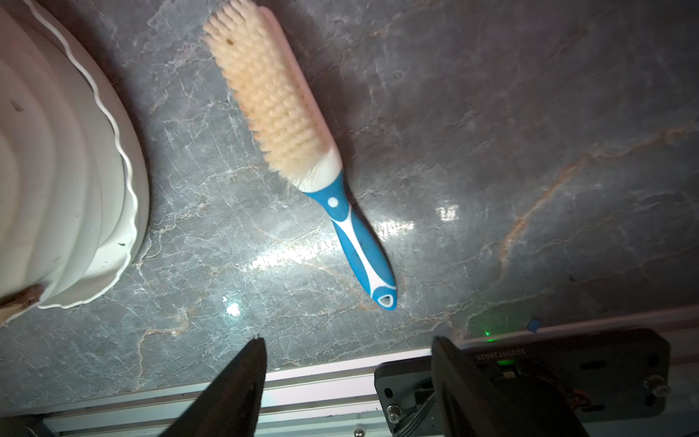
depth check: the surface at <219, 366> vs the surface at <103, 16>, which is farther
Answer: The surface at <219, 366>.
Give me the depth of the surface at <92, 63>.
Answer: 147 mm.
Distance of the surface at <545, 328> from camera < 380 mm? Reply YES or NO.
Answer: YES.
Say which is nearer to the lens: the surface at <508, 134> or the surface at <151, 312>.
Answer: The surface at <508, 134>.
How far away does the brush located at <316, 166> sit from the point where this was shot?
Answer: 133 mm.
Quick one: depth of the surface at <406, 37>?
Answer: 133 mm.
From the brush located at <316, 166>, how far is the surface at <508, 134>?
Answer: 112 mm.
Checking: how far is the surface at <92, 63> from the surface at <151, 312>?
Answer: 181 mm.
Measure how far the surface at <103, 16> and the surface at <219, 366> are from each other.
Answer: 258 mm.
